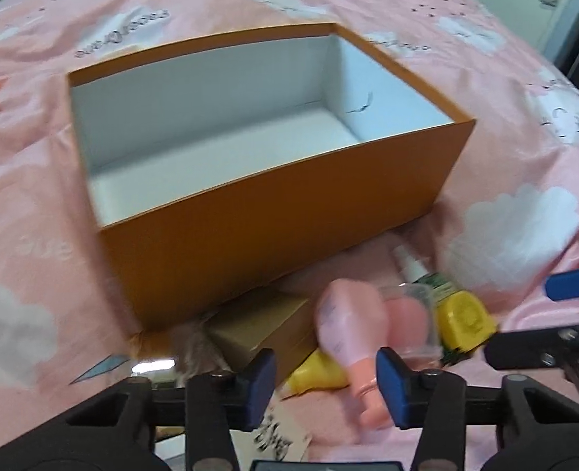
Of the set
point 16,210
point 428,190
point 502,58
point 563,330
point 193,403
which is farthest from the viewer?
point 502,58

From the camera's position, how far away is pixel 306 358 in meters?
0.271

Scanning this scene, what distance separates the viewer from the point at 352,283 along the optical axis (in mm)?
264

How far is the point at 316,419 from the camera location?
0.817 ft

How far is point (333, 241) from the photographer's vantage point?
301 millimetres

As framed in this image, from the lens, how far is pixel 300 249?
0.283 metres

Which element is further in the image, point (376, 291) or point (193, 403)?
point (376, 291)

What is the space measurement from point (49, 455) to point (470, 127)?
0.332 meters

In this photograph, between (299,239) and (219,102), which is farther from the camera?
(219,102)

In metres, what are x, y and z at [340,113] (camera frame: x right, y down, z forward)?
(0.059, -0.146, 0.439)

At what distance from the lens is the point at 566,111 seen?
0.488 m

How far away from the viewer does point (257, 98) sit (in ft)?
1.376

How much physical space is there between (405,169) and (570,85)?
2.971 feet

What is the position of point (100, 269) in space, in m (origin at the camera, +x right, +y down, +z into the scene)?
(-0.148, 0.023, 0.272)

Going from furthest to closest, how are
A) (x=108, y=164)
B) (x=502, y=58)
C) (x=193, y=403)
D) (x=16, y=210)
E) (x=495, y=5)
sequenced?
1. (x=495, y=5)
2. (x=502, y=58)
3. (x=108, y=164)
4. (x=16, y=210)
5. (x=193, y=403)

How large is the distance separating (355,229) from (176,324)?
15.9 centimetres

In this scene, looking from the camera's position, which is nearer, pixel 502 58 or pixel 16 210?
pixel 16 210

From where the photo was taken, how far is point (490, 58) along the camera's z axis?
0.752 meters

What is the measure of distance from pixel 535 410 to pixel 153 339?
22.0cm

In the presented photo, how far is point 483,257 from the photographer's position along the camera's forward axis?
0.324m

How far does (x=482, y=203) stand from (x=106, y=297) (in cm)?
33.5

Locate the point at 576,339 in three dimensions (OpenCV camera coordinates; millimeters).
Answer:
(111, 39, 114)

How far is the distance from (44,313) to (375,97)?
35.7 cm
